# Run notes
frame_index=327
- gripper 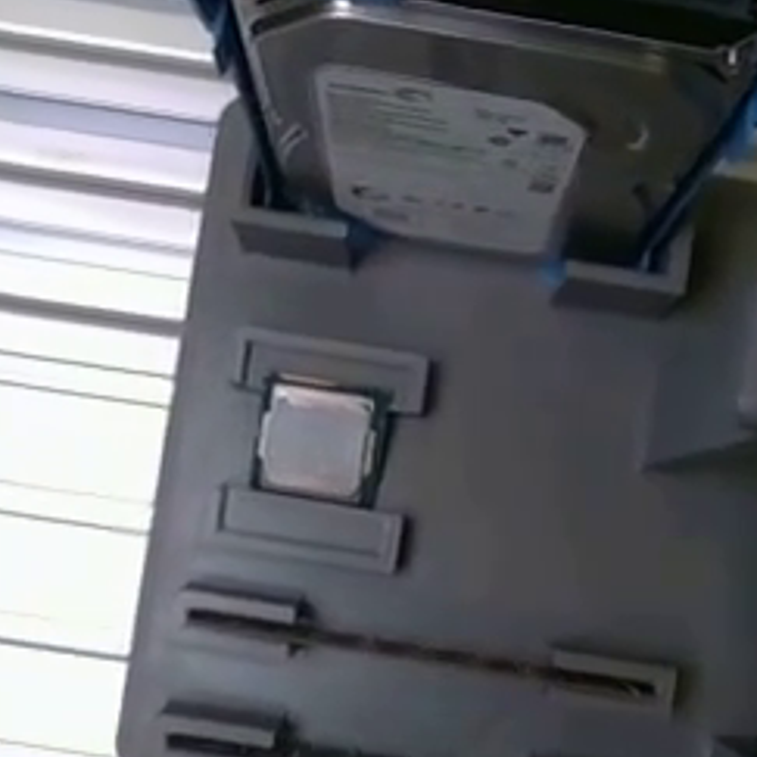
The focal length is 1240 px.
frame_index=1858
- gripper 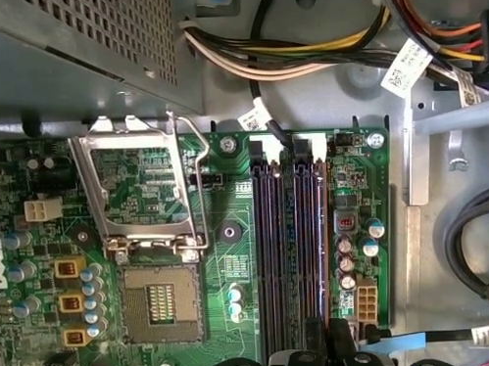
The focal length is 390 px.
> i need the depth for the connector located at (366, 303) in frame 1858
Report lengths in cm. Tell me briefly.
The camera sees the connector located at (366, 303) in frame 1858 at a depth of 19.0 centimetres.
